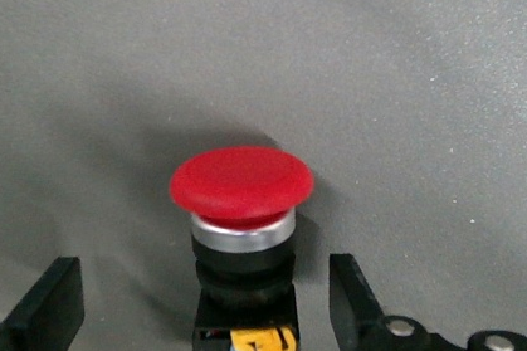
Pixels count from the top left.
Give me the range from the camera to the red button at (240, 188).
0.125 meters
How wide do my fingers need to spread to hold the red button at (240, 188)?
0.038 meters
